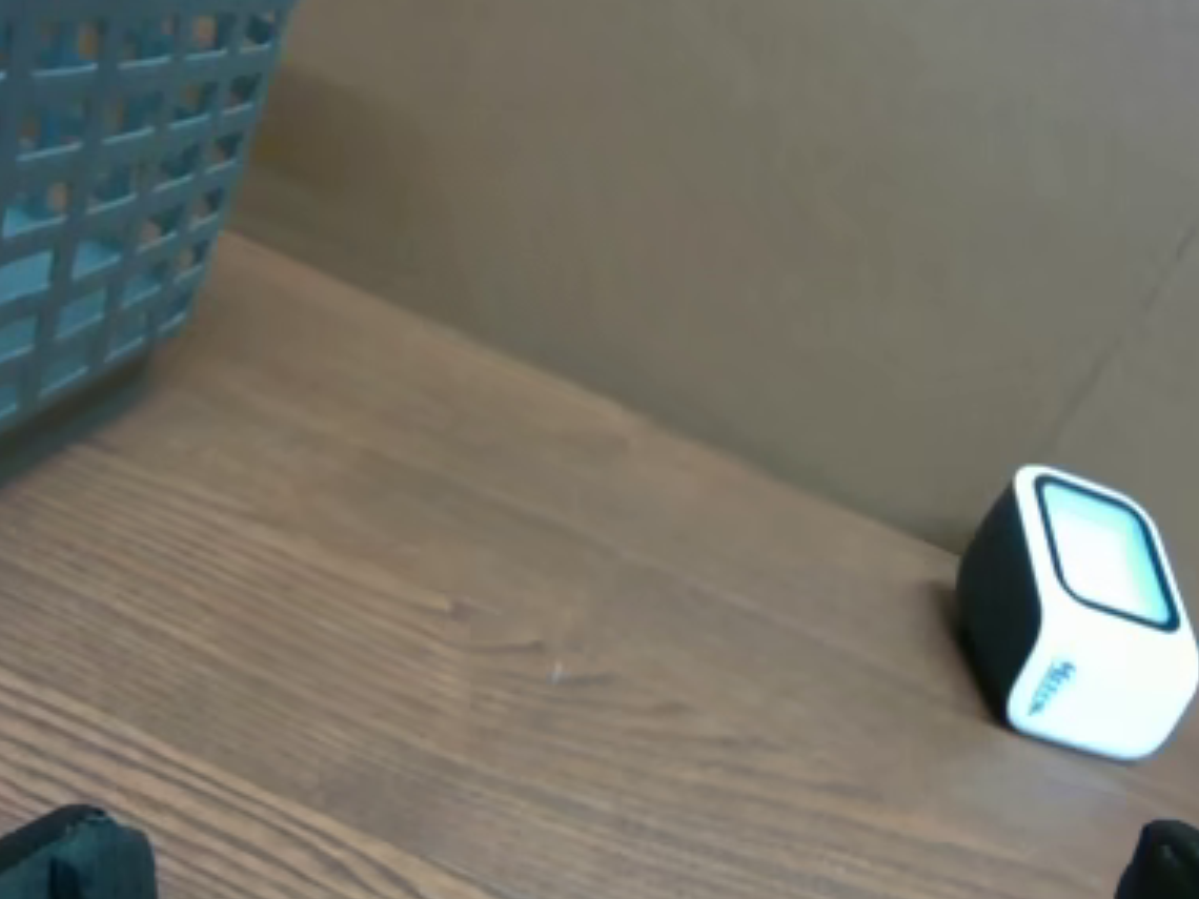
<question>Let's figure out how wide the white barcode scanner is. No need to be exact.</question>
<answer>About 123 mm.</answer>
